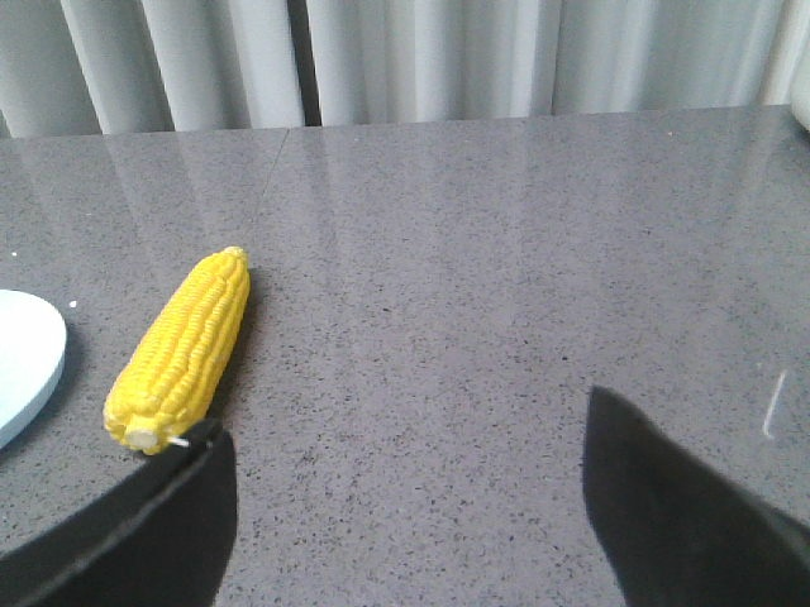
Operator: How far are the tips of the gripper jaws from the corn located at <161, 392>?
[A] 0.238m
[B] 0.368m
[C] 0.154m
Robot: [A] 0.238m
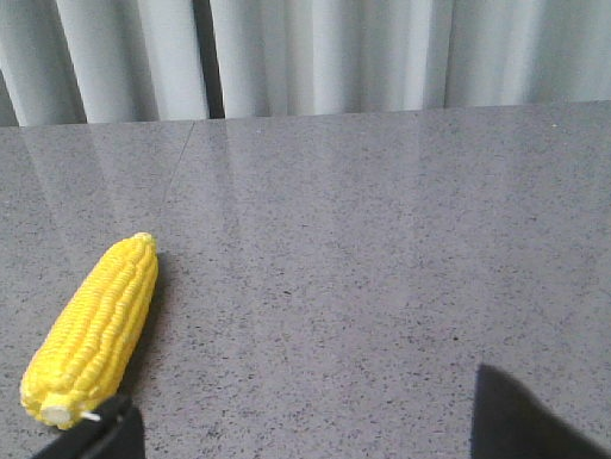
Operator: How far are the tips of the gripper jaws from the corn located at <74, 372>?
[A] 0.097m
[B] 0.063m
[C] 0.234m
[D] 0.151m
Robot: [C] 0.234m
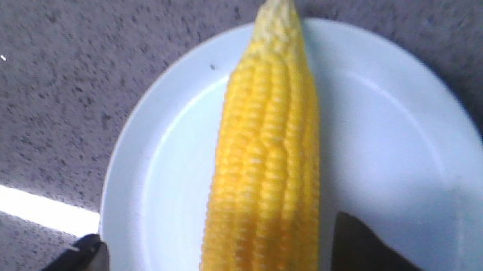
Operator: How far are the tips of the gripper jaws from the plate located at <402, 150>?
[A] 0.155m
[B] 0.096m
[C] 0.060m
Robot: [B] 0.096m
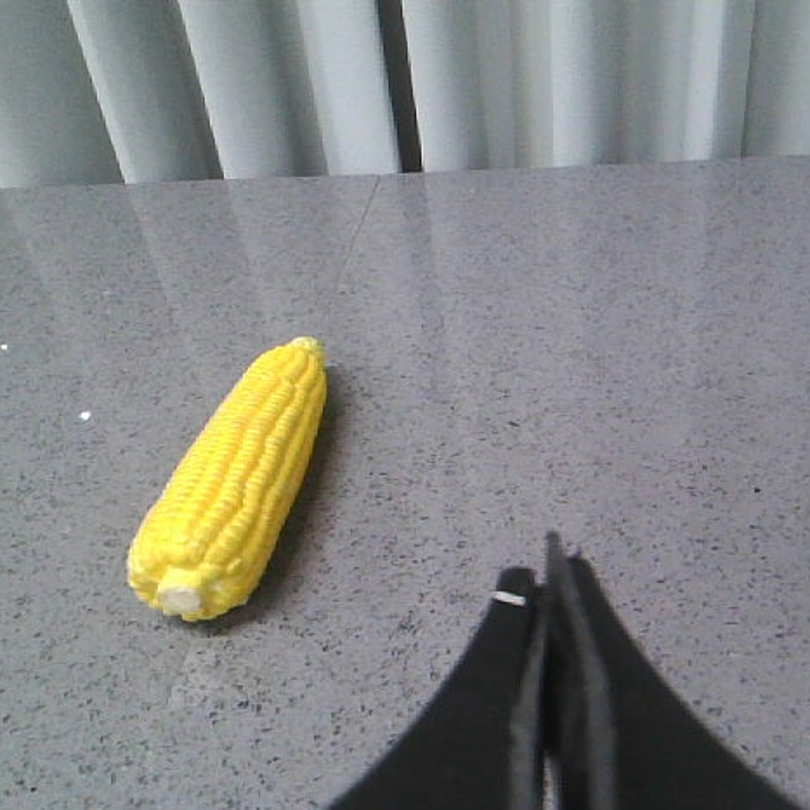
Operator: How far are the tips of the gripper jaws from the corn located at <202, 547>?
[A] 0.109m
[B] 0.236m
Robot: [B] 0.236m
